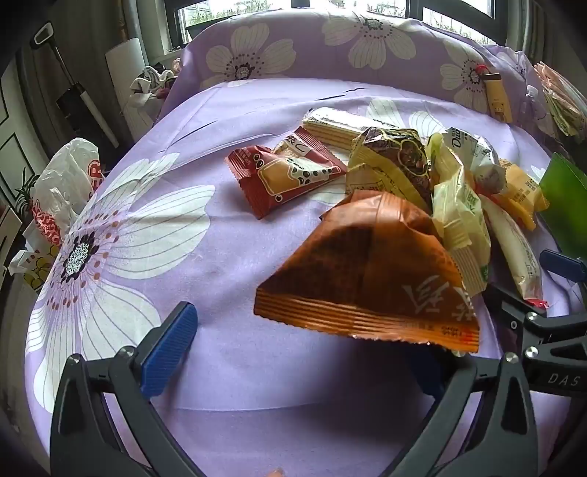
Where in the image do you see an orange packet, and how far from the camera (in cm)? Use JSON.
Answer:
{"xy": [367, 283], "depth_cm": 6.3}

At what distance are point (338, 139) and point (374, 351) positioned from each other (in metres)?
0.178

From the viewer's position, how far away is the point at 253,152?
0.153 m

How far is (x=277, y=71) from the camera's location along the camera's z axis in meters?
0.396

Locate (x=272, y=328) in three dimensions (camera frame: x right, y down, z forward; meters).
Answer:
(-0.010, 0.042, 0.100)

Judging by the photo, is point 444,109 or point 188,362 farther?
point 444,109

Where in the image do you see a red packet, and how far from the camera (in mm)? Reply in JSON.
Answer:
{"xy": [283, 176], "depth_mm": 146}

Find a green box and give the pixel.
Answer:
[565,206]

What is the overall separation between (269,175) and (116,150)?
1.192 metres

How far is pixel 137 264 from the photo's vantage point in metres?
0.121

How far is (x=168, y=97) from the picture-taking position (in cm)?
35.3

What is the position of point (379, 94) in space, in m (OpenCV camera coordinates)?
(0.144, -0.246, 0.302)

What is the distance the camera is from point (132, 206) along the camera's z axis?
0.151 m

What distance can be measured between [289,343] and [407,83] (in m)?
0.551

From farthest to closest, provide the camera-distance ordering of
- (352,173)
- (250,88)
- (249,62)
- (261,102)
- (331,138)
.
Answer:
(249,62) → (250,88) → (261,102) → (331,138) → (352,173)

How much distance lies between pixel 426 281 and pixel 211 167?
17.6cm

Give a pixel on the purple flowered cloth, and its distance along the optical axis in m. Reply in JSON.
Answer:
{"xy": [147, 228], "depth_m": 0.138}

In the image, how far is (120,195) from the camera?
0.160 m

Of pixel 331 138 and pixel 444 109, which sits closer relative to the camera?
pixel 331 138

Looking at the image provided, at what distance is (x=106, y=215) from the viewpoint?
146 mm

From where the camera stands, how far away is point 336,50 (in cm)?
35.3
